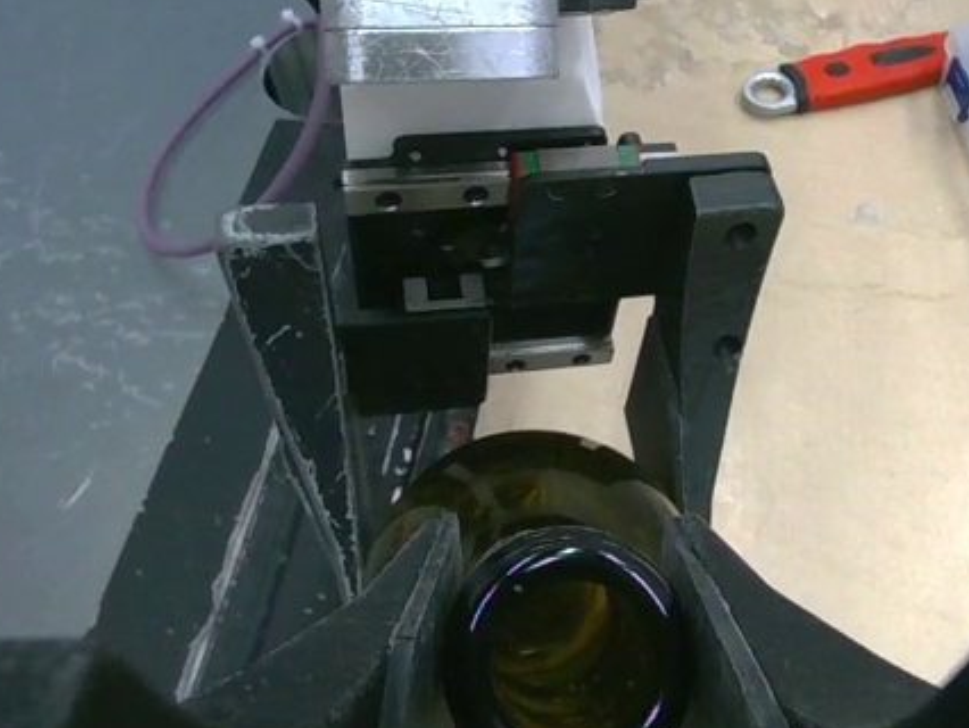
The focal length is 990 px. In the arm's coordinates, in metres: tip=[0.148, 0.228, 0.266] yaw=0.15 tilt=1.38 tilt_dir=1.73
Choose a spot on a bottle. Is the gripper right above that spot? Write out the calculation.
Bottle: at (562, 656)
Spot straight below the gripper: below the picture
Offset right in the picture ≈ 0.001 m
Offset up in the picture ≈ -0.021 m (as if seen from straight overhead; perspective puts the point's pixel above the landing spot)
Picture right, in the arm's axes = (cos(yaw), sin(yaw)) = (cos(0.15), sin(0.15)) = (0.989, 0.149)
Picture up, in the arm's axes = (-sin(yaw), cos(yaw)) = (-0.149, 0.989)
Move = offset right × picture right + offset up × picture up = 0.001 × (0.989, 0.149) + (-0.021) × (-0.149, 0.989) = (0.004, -0.021) m
New position = tip + move = (0.148, 0.228) + (0.004, -0.021) = (0.152, 0.207) m
Length of the move = √(0.004² + (-0.021)²) = 0.021 m
Lined up (within 0.02 m)? 0.021 ≥ 0.02, so no
